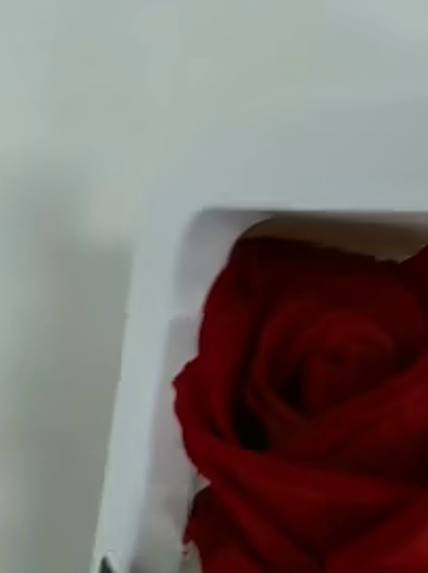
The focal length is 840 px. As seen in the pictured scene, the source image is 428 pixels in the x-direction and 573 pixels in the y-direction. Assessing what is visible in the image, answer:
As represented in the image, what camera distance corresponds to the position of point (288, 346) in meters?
0.153

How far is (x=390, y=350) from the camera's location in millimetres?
149

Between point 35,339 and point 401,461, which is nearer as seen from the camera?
point 401,461

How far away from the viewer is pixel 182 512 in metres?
0.173

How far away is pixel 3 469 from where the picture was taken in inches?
8.01

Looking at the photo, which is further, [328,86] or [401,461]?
[328,86]

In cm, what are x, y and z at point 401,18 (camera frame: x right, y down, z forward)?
(4.5, -6.5, 20.8)

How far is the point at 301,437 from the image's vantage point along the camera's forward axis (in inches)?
5.81

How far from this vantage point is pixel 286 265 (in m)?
0.162

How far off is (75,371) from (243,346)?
2.50 inches

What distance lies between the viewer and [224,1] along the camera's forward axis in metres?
0.198

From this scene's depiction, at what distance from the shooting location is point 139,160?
0.199m

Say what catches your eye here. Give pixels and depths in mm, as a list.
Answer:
- red rose [377,454]: 145 mm

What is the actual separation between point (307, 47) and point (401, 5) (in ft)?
0.083

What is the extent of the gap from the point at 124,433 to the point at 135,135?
0.072 m

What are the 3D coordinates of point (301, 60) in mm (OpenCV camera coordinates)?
(21, -54, 204)

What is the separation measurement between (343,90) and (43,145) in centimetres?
7.4

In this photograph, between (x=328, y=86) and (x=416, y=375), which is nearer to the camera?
(x=416, y=375)
